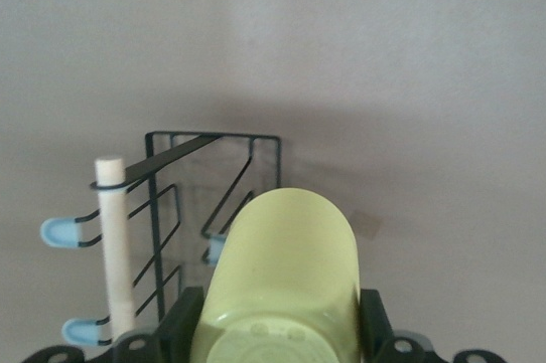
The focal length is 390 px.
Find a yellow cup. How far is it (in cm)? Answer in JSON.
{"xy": [277, 335], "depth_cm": 12.1}
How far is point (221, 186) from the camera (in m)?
0.388
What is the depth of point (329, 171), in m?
0.373
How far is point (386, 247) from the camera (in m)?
0.385
